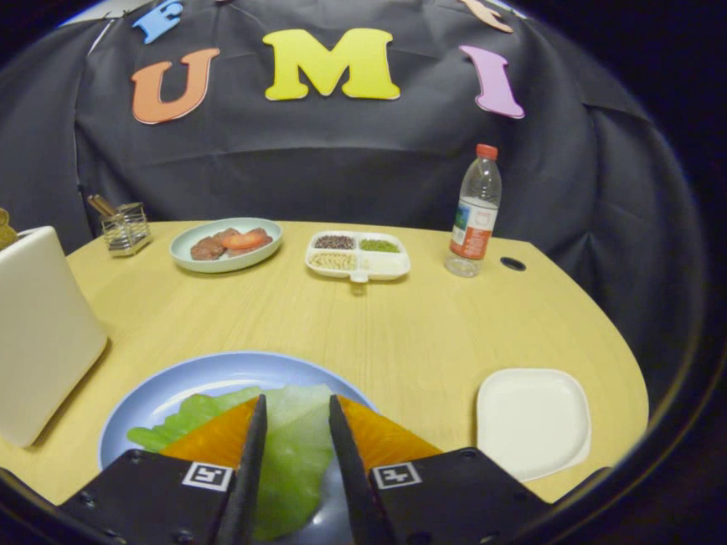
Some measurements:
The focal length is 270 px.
Could you estimate how far pixel column 279, row 263 is from the camera?
16.5 inches.
Need depth of pixel column 128, row 257 from the camera.
15.2 inches.
I'm checking: pixel column 387, row 367 further than 22 inches from the camera? (yes/no)
No.
What distance separates pixel column 226, row 369 from the camera?
7.7 inches.
